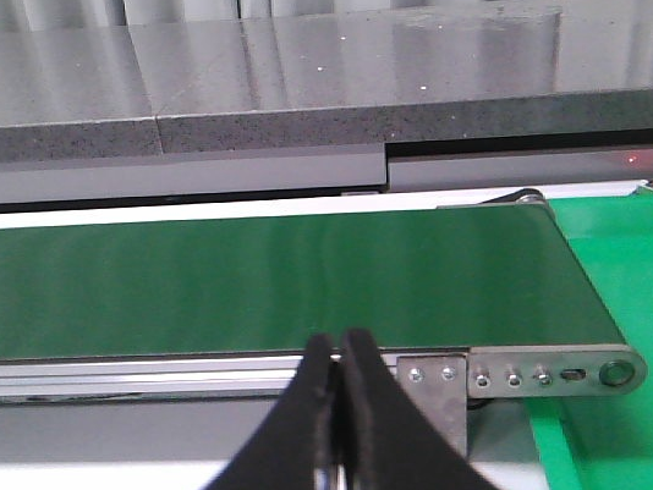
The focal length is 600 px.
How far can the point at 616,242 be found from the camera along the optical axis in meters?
0.484

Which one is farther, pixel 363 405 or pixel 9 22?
pixel 9 22

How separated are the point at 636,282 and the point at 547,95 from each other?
0.199 m

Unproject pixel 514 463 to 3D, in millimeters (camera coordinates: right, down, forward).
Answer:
(96, 112, 316)

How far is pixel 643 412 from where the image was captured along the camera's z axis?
0.333 metres

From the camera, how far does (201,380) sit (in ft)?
1.004

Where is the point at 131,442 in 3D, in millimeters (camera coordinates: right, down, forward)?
(-110, 112, 351)

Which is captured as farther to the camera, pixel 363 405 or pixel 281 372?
pixel 281 372

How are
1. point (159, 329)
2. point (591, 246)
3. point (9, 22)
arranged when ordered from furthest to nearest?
point (9, 22), point (591, 246), point (159, 329)

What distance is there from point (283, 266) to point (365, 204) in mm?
241

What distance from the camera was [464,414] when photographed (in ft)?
0.997

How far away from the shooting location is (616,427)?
1.070ft

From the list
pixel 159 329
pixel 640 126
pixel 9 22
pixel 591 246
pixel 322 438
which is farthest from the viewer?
pixel 9 22

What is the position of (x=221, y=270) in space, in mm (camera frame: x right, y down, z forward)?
(-64, 16, 370)

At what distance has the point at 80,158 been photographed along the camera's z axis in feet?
1.971

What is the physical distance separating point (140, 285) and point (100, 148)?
280 millimetres

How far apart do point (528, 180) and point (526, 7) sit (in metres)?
0.508

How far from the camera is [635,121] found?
553mm

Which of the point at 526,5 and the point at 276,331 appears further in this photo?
the point at 526,5

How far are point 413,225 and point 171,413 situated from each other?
0.192 meters

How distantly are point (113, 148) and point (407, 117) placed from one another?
0.947ft

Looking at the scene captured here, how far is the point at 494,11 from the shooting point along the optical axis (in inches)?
38.32

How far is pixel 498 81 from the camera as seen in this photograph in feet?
1.964
